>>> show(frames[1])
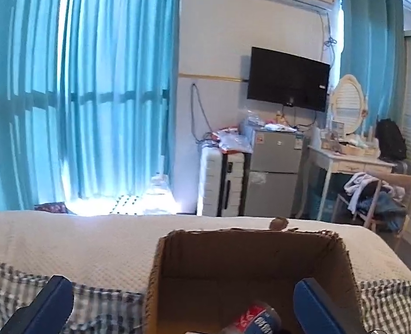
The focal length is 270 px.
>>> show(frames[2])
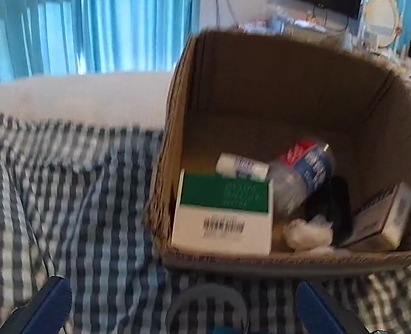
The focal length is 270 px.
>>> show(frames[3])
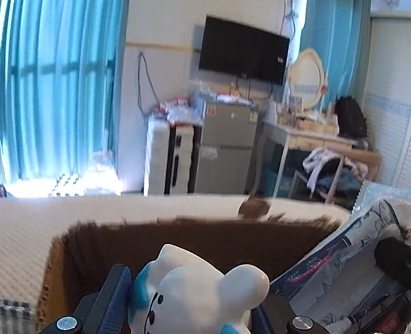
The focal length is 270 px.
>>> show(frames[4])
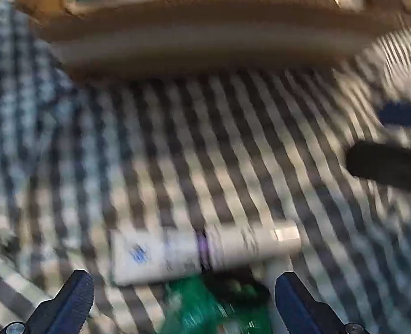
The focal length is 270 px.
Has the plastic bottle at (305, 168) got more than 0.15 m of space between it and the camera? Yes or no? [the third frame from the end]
yes
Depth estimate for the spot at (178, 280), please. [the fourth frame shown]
0.15 m
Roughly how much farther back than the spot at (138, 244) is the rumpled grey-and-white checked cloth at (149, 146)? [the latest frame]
0.03 m
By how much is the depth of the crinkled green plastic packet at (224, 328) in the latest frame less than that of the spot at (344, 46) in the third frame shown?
2.01 m
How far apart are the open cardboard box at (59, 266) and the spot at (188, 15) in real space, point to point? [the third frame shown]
1.98 m
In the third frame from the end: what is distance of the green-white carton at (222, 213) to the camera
0.24 m
